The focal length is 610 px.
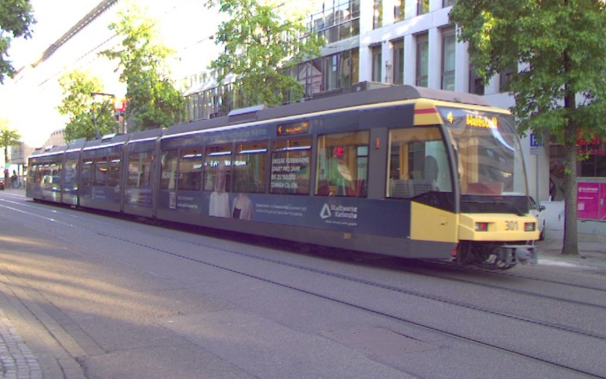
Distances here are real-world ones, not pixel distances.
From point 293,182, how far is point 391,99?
323cm

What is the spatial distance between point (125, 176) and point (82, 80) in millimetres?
31897

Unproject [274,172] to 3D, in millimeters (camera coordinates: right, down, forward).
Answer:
(-711, -369, 14315)

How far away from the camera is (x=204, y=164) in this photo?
56.5 ft

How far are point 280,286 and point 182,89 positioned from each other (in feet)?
122

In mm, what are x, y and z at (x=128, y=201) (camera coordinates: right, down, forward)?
(-6554, 454, 22360)

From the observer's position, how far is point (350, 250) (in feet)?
42.0

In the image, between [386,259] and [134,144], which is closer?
[386,259]

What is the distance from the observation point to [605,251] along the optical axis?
1596 cm

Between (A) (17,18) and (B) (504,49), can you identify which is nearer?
(A) (17,18)

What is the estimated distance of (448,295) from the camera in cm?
883

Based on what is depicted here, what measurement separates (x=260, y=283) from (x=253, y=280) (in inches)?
13.7

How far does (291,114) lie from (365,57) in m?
15.1

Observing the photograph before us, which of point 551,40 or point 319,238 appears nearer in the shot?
point 319,238

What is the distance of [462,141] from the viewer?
10.5 meters

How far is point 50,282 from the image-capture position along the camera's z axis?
28.4 ft

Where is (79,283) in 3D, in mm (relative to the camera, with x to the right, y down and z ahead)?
(-3241, 1311, 8565)

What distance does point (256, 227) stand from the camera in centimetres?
1474

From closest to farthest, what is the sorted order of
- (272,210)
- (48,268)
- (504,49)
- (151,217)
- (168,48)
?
(48,268) → (272,210) → (504,49) → (151,217) → (168,48)

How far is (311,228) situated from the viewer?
13.0 metres

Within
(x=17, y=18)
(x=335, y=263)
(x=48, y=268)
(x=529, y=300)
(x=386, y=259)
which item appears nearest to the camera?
(x=17, y=18)

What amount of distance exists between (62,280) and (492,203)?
693 cm

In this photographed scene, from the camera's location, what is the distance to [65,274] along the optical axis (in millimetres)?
9196
